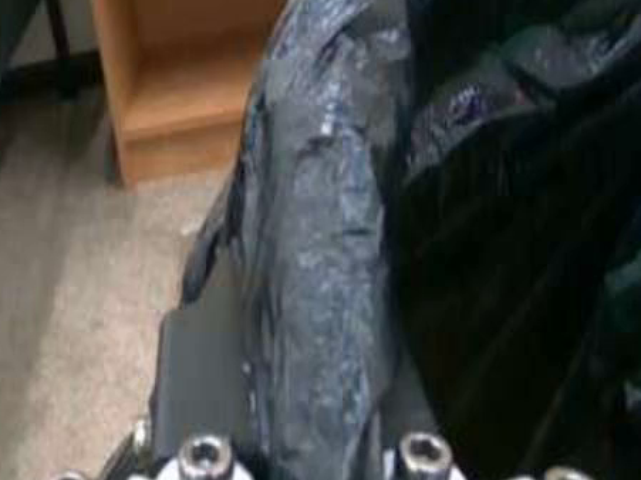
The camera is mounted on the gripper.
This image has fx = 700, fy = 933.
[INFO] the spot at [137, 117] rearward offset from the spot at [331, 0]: 35 inches
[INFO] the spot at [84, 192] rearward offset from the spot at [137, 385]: 12 inches
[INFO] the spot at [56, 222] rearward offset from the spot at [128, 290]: 5 inches
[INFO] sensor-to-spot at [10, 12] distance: 34 inches
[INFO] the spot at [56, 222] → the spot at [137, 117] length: 7 inches
